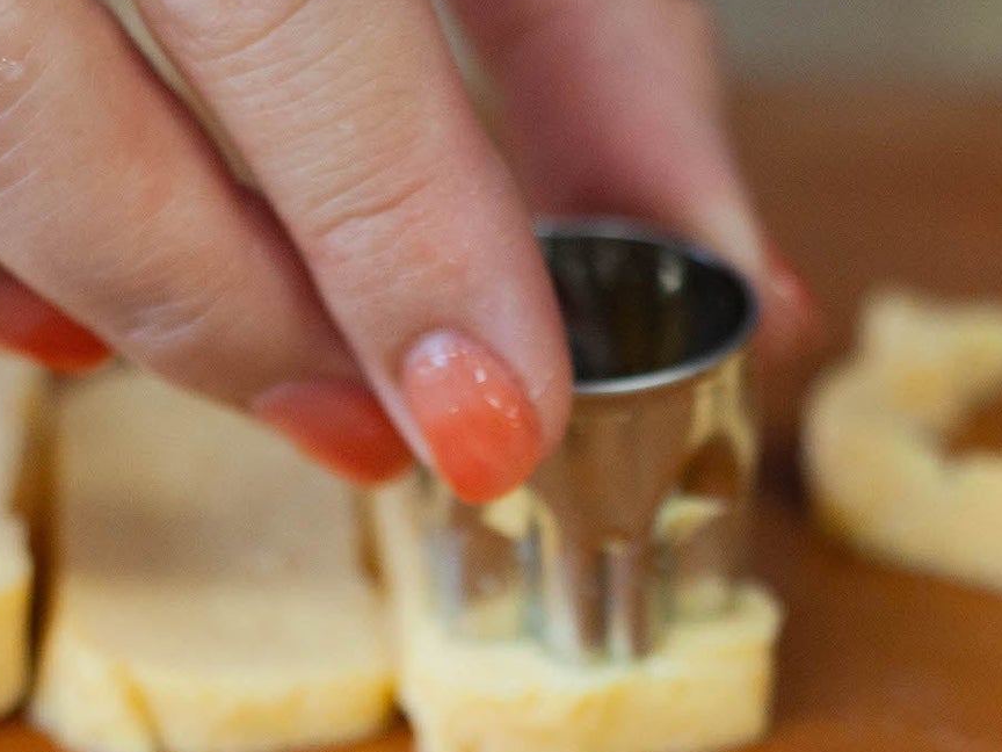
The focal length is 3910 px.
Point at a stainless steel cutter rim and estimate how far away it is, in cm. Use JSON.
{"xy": [673, 248], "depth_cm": 28.6}
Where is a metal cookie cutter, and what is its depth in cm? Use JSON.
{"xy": [618, 461], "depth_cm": 27.1}
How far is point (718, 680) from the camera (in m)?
0.279
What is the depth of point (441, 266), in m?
0.255
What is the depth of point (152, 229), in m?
0.256
